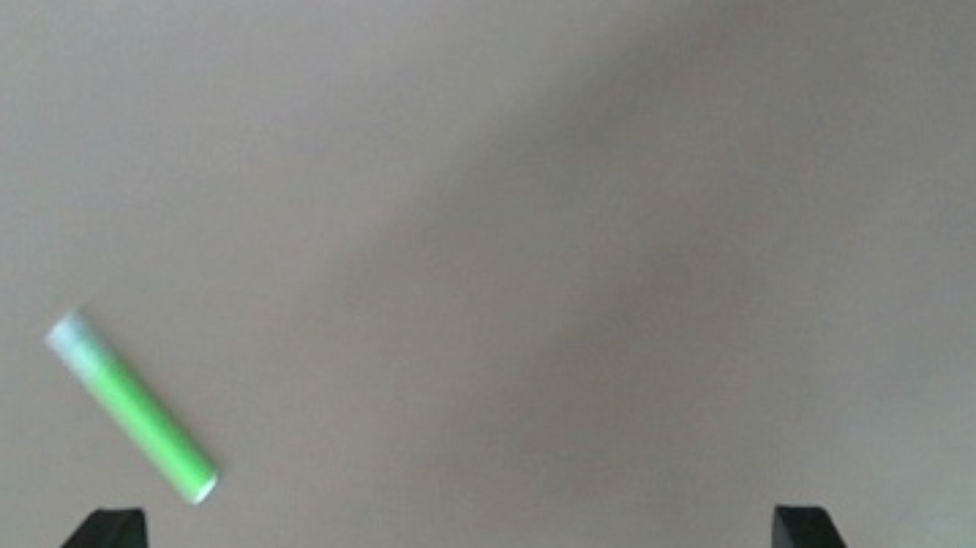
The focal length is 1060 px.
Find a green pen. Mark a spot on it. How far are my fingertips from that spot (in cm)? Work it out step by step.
Where the fingertips would meet: pixel (462, 531), depth ≈ 16.4 cm
Green pen: pixel (94, 363), depth ≈ 56.6 cm
Ahead = object depth - fingertip depth = 56.6 - 16.4 = 40.2 cm
Right of the fingertips ≈ -22.4 cm
Down from the fingertips ≈ 6.3 cm
Distance = √(ahead² + right² + down²) = √(40.2² + (-22.4)² + 6.3²) = 46.4 cm
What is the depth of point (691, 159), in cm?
55.1
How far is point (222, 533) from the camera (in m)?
0.604
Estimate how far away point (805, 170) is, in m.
0.553
